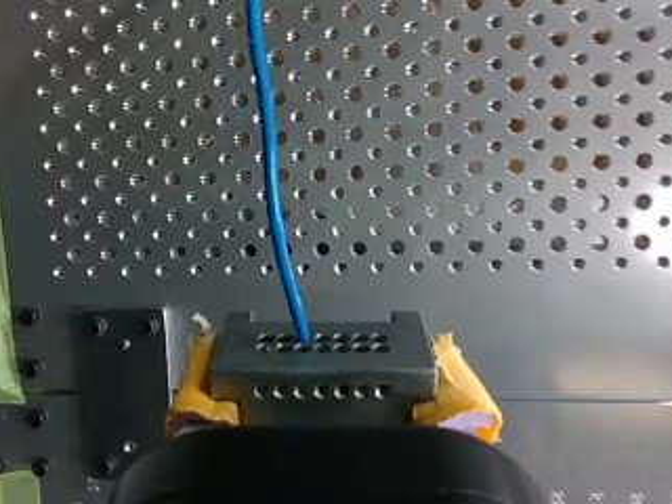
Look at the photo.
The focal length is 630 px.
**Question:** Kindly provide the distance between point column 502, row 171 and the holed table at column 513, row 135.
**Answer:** 1.8 cm

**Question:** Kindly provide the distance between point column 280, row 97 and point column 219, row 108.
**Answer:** 3.3 cm

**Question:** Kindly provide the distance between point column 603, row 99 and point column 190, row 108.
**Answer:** 20.9 cm

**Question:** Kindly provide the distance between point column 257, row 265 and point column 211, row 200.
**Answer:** 4.3 cm

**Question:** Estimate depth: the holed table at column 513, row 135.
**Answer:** 32.2 cm

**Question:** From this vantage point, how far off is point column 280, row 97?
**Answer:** 33.4 cm

